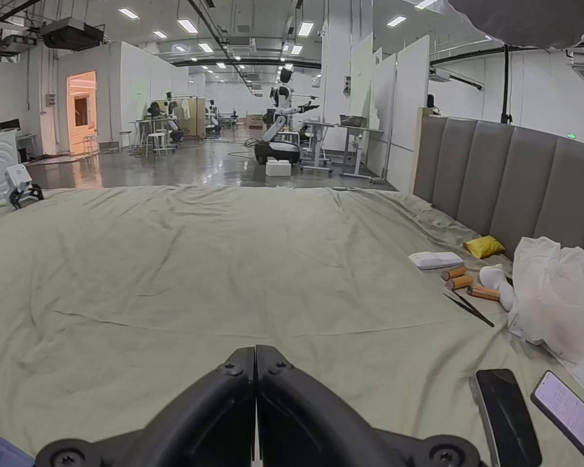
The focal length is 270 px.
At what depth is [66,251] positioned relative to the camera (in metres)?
0.46

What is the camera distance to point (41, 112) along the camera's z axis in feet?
14.17

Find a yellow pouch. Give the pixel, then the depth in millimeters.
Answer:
(485,247), 599 millimeters

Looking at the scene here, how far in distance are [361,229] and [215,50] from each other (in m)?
7.51

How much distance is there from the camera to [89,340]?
0.27m

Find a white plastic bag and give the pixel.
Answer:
(553, 291)

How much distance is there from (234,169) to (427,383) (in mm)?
3911

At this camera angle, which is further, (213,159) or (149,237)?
(213,159)

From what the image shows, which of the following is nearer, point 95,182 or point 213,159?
point 95,182

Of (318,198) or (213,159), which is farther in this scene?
(213,159)

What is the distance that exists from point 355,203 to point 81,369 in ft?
2.89

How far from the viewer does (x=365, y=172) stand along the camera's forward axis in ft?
12.99

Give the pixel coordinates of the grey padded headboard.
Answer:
(571, 214)

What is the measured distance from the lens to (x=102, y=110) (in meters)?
5.17

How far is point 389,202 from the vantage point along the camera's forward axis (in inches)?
37.41

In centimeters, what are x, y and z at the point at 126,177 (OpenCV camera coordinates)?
(-242.5, -84.4, 341.1)

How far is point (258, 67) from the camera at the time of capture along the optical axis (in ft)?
19.75

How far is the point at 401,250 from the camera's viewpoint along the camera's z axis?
0.61 meters

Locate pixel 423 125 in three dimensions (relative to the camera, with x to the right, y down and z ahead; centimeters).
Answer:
(55.6, -44.0, 98.4)

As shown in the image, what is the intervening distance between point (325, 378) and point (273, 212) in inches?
21.91
